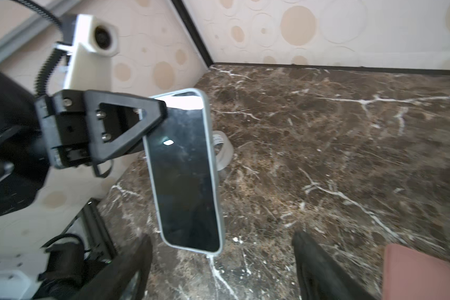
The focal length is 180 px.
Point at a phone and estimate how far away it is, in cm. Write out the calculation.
Position in the image: (178, 144)
Edge pixels: (172, 92), (191, 250)
Size in pixels = sqrt((191 - 172)**2 + (250 - 92)**2) = 159 px
Actual size ~ 14.8 cm
Distance from the camera = focal length * actual size / size in pixels = 180 * 14.8 / 159 = 16.8 cm
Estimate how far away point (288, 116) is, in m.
0.47
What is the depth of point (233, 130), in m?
0.53
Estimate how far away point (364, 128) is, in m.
0.37
